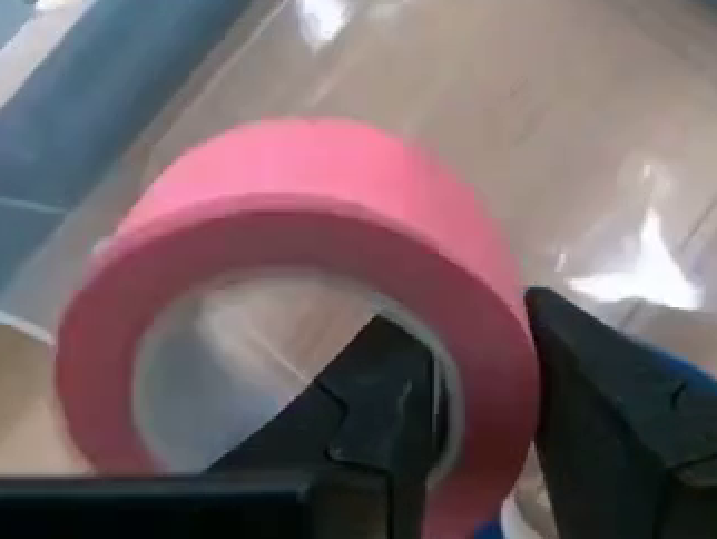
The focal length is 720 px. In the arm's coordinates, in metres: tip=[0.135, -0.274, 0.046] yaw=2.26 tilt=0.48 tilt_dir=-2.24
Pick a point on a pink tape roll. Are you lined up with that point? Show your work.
Pink tape roll: at (310, 194)
Going straight down, the gripper lands at: (486, 316)
Offset right in the picture ≈ -0.019 m
Offset up in the picture ≈ 0.015 m
Picture right, in the arm's axes = (cos(yaw), sin(yaw)) = (cos(2.26), sin(2.26)) = (-0.636, 0.772)
Picture up, in the arm's axes = (-sin(yaw), cos(yaw)) = (-0.772, -0.636)
Move = offset right × picture right + offset up × picture up = -0.019 × (-0.636, 0.772) + 0.015 × (-0.772, -0.636) = (0.001, -0.024) m
Target = tip + move = (0.135, -0.274) + (0.001, -0.024) = (0.136, -0.298) m
Distance to move = √(0.001² + (-0.024)²) = 0.024 m
Lined up (within 0.02 m)? 0.024 ≥ 0.02, so no
